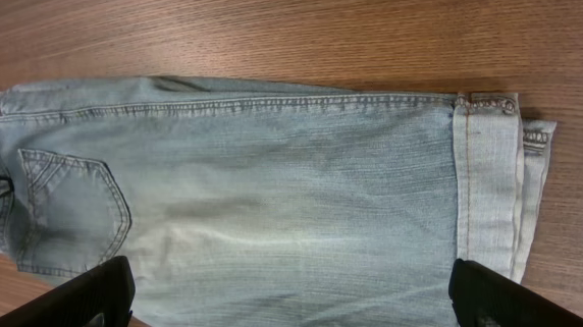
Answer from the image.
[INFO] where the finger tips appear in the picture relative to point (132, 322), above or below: above
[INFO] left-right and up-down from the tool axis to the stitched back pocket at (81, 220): 9 in left; 5 in down
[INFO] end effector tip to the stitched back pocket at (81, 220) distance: 13 in
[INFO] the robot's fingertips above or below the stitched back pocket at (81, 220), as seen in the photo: below
